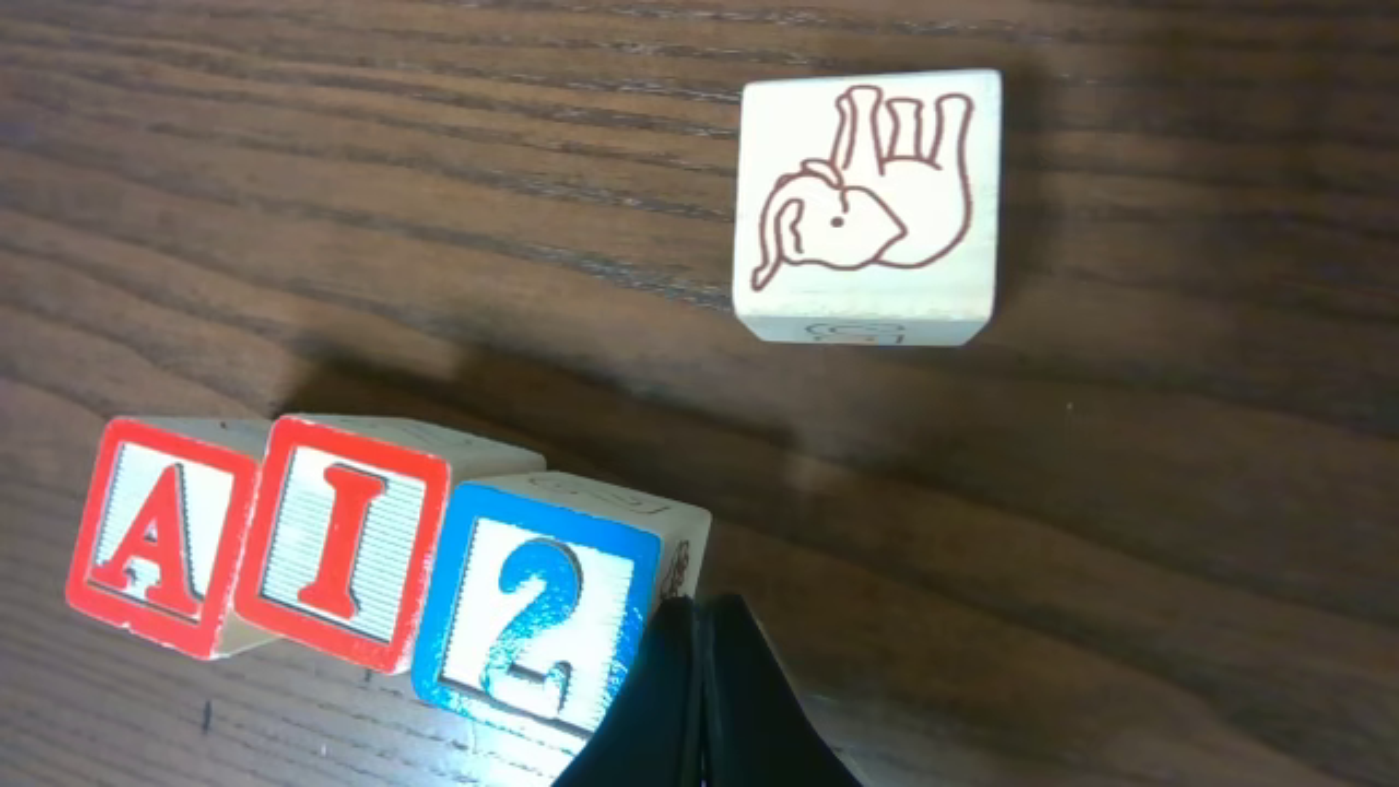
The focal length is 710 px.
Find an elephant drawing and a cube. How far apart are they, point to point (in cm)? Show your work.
Elephant drawing: pixel (866, 208), depth ≈ 8.3 cm
Cube: pixel (871, 149), depth ≈ 8.3 cm
Difference in the image plane ≈ 0.7 cm
Depth difference = 8.3 - 8.3 = 0.0 cm
Straight-line distance = √(difference in the image plane² + depth difference²) = √(0.7² + 0.0²) = 0.7 cm
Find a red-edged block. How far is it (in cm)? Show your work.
Location: (158, 554)
Edge pixels: (169, 418), (169, 645)
Size in the image = 645 - 418 = 227 px
Physical size ≈ 3.4 cm
Distance from the camera = focal length × physical size / size in the image = 710 × 3.4 / 227 = 10.6 cm
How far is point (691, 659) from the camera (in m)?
0.076
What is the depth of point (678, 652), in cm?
7.7
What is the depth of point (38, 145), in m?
0.155
